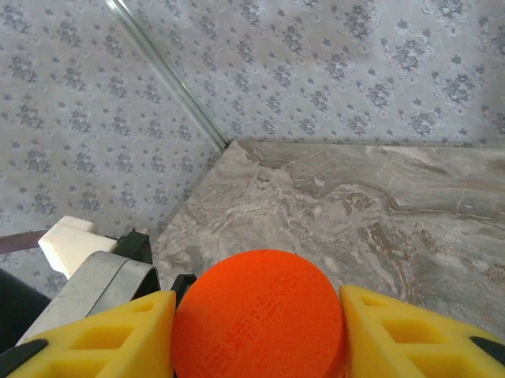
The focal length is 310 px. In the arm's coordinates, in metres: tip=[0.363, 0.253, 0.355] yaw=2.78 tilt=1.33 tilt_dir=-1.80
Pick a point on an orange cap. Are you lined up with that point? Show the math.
Orange cap: pixel (262, 315)
Spot straight below the gripper: (257, 305)
Gap right in the image ~ 0.005 m
Gap up in the image ~ -0.007 m
Image right, in the arm's axes = (cos(yaw), sin(yaw)) = (cos(2.78), sin(2.78)) = (-0.935, 0.354)
Image up, in the arm's axes = (-sin(yaw), cos(yaw)) = (-0.354, -0.935)
Move = gap right * image right + gap up * image up = 0.005 * (-0.935, 0.354) + (-0.007) * (-0.354, -0.935) = (-0.002, 0.008) m
New position = tip + move = (0.363, 0.253) + (-0.002, 0.008) = (0.361, 0.261) m
Distance to move = sqrt((-0.002)**2 + 0.008**2) = 0.008 m
Lined up (within 0.02 m)? 0.008 < 0.02, so yes
